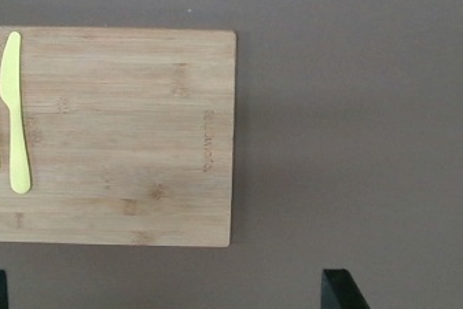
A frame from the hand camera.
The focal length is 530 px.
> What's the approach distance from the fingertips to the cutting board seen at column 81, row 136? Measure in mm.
400
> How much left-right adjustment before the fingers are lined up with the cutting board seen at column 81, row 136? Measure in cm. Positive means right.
-11.5
